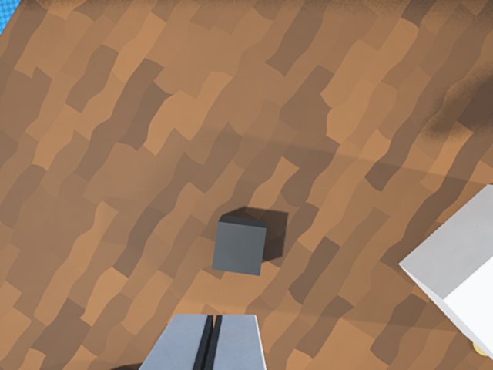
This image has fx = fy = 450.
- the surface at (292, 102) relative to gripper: 44 mm to the right, 90 mm up, 286 mm forward
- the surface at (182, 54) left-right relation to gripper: left
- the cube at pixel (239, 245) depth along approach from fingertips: 247 mm
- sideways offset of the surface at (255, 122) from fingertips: 11 mm to the right
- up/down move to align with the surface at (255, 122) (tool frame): 73 mm up
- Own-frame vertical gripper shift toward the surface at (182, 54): up
